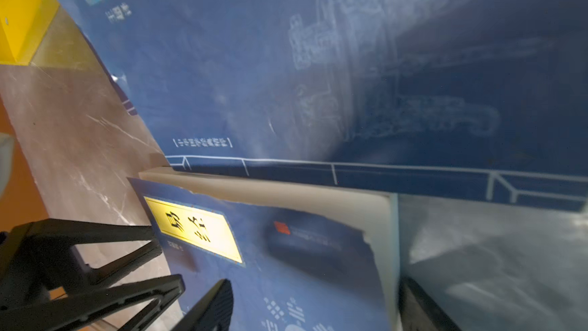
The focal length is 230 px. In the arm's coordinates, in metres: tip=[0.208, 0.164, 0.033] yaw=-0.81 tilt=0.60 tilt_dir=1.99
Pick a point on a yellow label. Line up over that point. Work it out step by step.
Yellow label: pixel (199, 227)
Where the gripper would land: (315, 286)
Offset right in the image ≈ -0.076 m
Offset up in the image ≈ 0.005 m
Image right, in the arm's axes = (cos(yaw), sin(yaw)) = (cos(-0.81), sin(-0.81)) = (0.689, -0.724)
Image up, in the arm's axes = (-sin(yaw), cos(yaw)) = (0.724, 0.689)
Move = offset right × image right + offset up × image up = -0.076 × (0.689, -0.724) + 0.005 × (0.724, 0.689) = (-0.049, 0.058) m
Goal = tip + move = (0.208, 0.164) + (-0.049, 0.058) = (0.159, 0.222) m
Distance to move = √((-0.049)² + 0.058²) = 0.076 m
Lined up before moving (within 0.02 m)? 0.076 ≥ 0.02, so no
